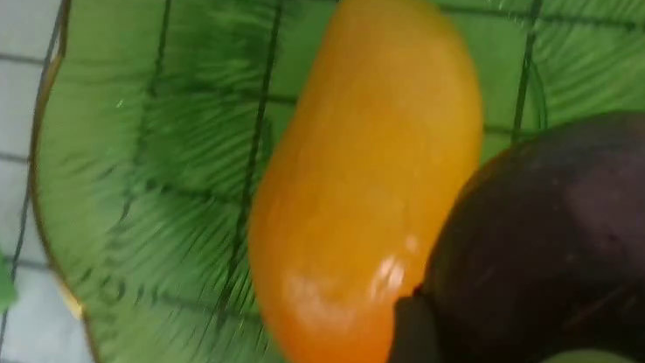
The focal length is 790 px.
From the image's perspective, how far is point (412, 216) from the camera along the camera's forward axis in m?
0.242

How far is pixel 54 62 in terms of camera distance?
30.7 centimetres

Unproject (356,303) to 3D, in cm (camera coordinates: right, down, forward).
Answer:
(1.0, 3.7, 24.0)

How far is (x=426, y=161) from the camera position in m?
0.244

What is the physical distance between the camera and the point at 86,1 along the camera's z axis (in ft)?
1.010

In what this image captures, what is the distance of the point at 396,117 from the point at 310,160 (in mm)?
30

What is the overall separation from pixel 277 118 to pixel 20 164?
118mm

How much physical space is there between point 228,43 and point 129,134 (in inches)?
2.15

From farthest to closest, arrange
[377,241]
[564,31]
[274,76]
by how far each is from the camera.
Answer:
1. [274,76]
2. [564,31]
3. [377,241]

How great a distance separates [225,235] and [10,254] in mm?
100

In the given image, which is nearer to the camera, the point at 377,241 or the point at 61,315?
the point at 377,241

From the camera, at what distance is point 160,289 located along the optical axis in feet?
1.015

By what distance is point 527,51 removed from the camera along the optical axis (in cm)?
28.6

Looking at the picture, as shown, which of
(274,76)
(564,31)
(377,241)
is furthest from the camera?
(274,76)

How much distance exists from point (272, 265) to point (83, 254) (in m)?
0.093

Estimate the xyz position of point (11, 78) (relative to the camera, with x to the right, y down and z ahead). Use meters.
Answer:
(-0.136, -0.045, 0.349)

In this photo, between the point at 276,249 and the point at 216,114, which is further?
the point at 216,114

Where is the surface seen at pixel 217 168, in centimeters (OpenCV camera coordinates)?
(-4.2, -0.5, 31.8)

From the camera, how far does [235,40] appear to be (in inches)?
12.62

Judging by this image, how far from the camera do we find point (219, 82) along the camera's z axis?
1.054 feet

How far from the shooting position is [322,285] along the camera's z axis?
0.243 m

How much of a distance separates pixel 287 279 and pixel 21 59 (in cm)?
17.7

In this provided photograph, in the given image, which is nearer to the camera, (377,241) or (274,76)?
(377,241)
